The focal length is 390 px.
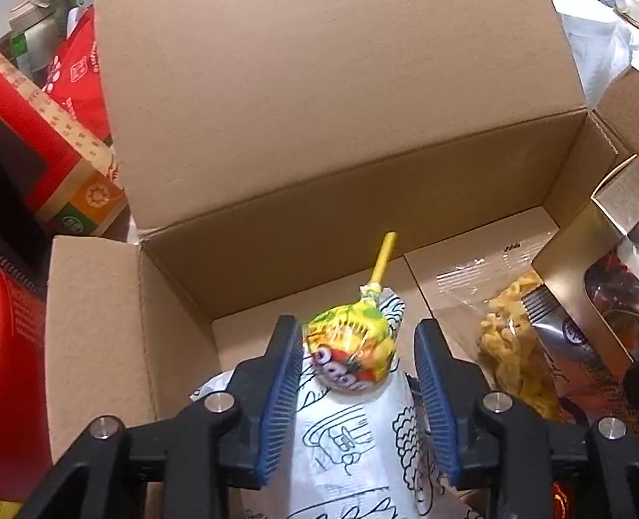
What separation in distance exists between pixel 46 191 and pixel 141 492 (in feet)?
0.46

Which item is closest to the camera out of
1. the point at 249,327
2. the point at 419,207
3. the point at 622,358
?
the point at 622,358

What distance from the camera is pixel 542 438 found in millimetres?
62

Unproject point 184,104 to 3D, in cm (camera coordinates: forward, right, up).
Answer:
(13.8, -5.4, 5.9)

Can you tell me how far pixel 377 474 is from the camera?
0.10 meters

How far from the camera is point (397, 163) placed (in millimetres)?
157

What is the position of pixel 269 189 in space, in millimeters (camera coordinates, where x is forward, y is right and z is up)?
(149, -20, 27)

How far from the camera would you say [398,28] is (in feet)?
0.46

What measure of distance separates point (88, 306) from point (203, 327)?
0.09 meters

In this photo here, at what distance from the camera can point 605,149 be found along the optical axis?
158 millimetres

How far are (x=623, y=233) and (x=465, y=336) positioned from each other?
123mm

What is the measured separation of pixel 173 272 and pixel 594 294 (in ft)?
0.54

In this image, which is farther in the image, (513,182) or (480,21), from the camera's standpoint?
(513,182)

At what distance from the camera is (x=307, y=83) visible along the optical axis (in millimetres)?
142

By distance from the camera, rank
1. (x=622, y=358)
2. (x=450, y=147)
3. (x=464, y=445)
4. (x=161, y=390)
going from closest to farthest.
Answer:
(x=464, y=445) → (x=622, y=358) → (x=161, y=390) → (x=450, y=147)

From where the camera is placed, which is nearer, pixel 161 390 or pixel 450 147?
pixel 161 390

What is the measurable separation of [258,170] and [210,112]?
0.03m

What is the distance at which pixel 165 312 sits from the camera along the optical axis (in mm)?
154

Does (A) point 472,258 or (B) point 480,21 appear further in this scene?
(A) point 472,258

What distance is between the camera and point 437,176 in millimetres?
172

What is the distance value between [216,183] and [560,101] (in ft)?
0.55

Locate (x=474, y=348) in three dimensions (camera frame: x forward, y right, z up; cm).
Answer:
(19.1, 8.0, -4.8)

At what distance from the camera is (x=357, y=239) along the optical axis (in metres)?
0.19
